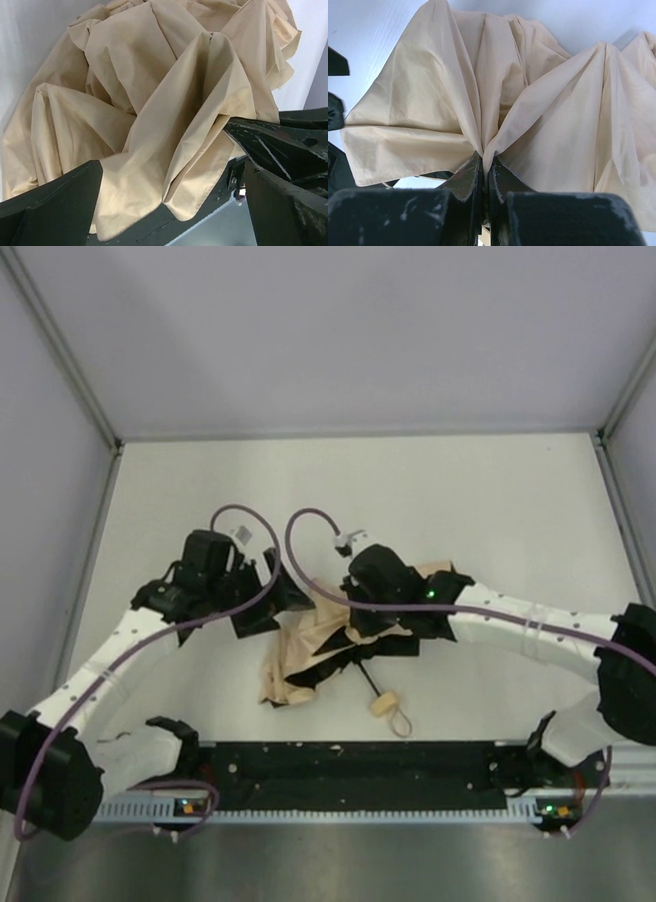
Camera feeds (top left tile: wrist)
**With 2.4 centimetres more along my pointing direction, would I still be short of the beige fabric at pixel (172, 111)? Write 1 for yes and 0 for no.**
1

